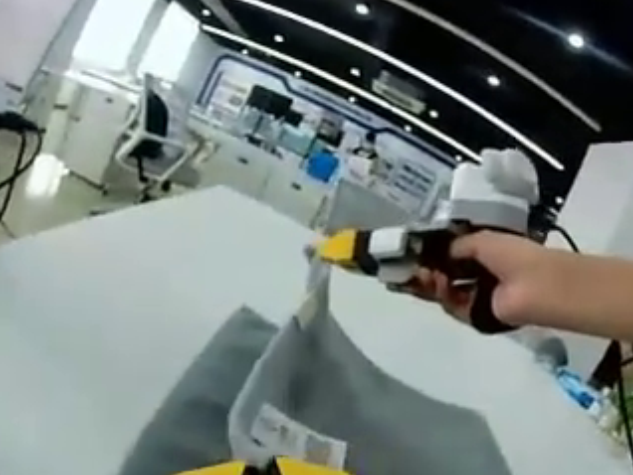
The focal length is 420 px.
I'd like to know which is nearer the camera: the grey towel at pixel (434, 464) or the white table at pixel (54, 324).
(A) the white table
(B) the grey towel
(A) the white table
What distance is there between the surface at (628, 197) and the surface at (259, 328)?
(A) 373.6 cm
(B) 206.3 cm
(A) 373.6 cm
Which one is deeper in the image, the surface at (180, 432) or the surface at (452, 303)?
(A) the surface at (180, 432)
(B) the surface at (452, 303)
(B) the surface at (452, 303)
